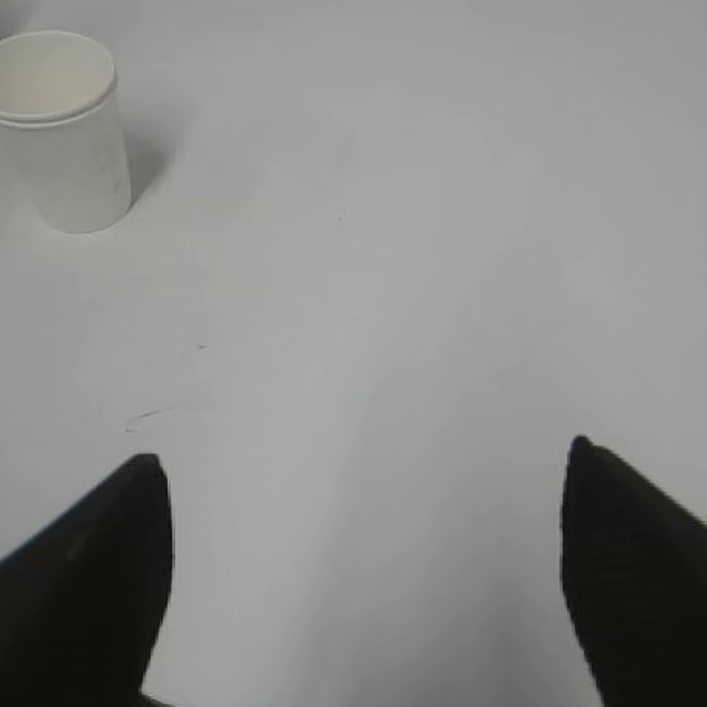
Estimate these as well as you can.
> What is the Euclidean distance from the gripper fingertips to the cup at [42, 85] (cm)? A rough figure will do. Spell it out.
Thirty-eight centimetres.
